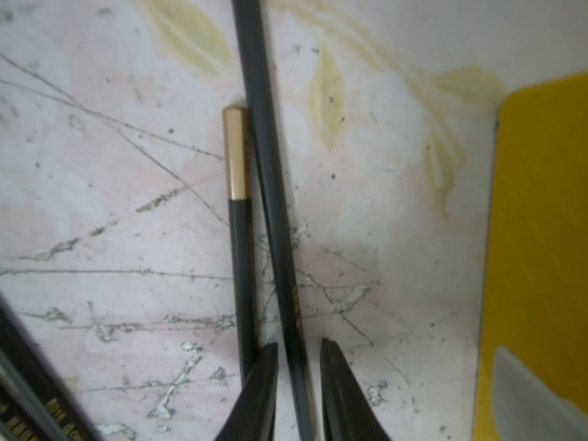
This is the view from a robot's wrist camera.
Input: what is distance of pixel (x=530, y=147) to the camera
Answer in centimeters.
Output: 6.9 cm
Input: i need the depth for pixel (x=288, y=189)
Answer in centimeters.
Output: 8.2 cm
Input: I want to know how far the pulled-out yellow drawer at (x=558, y=229) is from the camera. Answer in centimeters.
Output: 6.4 cm
Input: Give me the range from the camera to the dark grey pencil at (x=272, y=190). Answer in centimeters.
Output: 7.8 cm
Input: What's the depth to pixel (x=119, y=106), in centimeters?
Output: 7.4 cm
